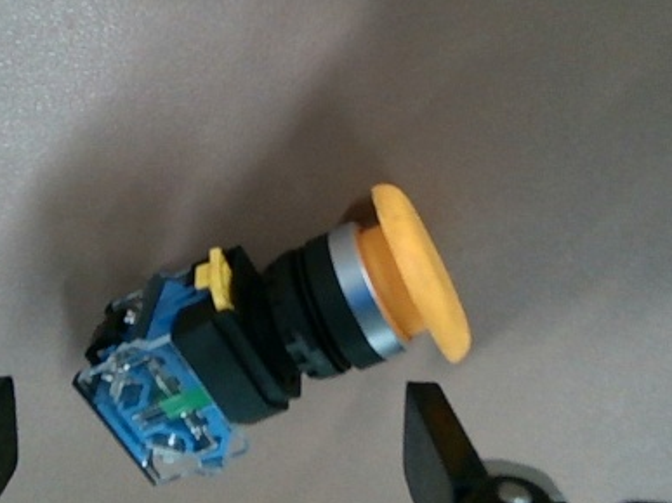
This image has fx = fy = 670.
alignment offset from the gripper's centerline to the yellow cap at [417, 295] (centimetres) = 4.0 right, 3.7 up
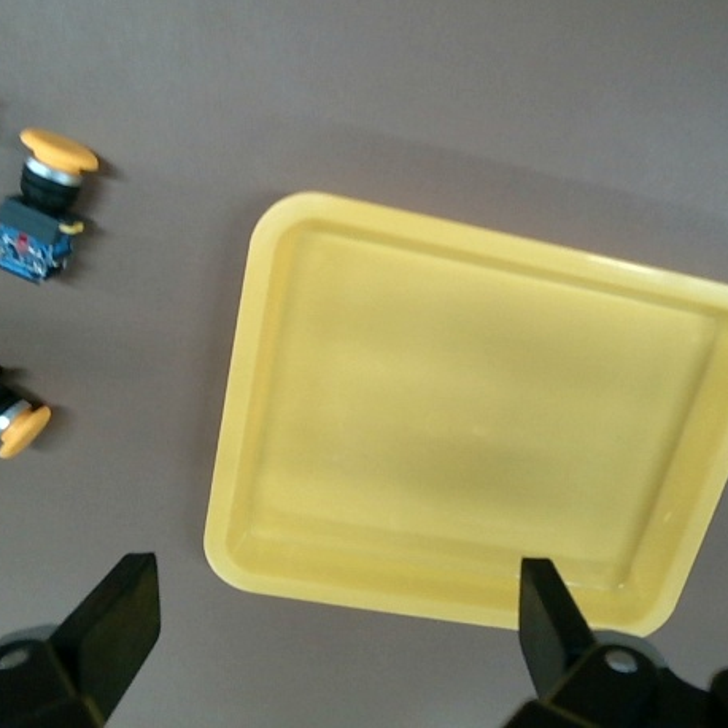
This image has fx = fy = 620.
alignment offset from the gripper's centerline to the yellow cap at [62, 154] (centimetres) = 16.1 left, 14.4 up
